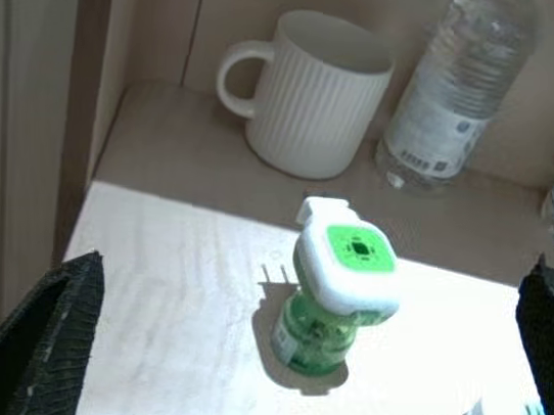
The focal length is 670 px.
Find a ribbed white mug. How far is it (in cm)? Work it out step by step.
Pixel: (310, 109)
Edges: (224, 54), (369, 121)
Size in pixels = √((369 − 224)² + (121 − 54)²) = 160 px
True size ≈ 11.3 cm
Depth = focal length × true size / size in pixels = 670 × 11.3 / 160 = 47.3 cm
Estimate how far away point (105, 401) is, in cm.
32.8
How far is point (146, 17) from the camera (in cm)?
49.3
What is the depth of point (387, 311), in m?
0.331
